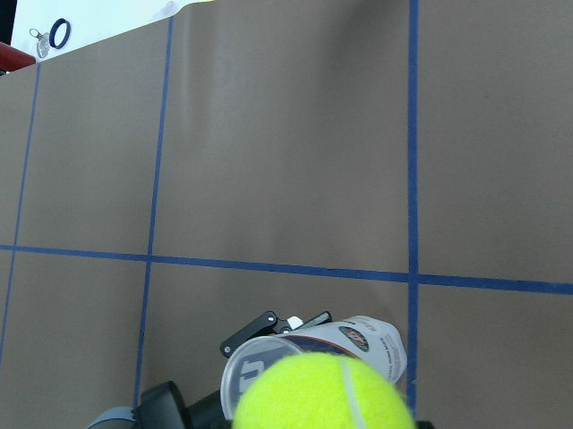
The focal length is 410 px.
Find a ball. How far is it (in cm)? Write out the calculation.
Pixel: (311, 391)
Edge pixels: (247, 390), (396, 390)
Span in the image = 396 - 247 = 149 px
True span ≈ 5.1 cm
Depth = focal length * true span / span in the image = 410 * 5.1 / 149 = 14.0 cm
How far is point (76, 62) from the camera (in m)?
0.814
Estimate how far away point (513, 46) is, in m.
0.411
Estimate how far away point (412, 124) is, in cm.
45.3
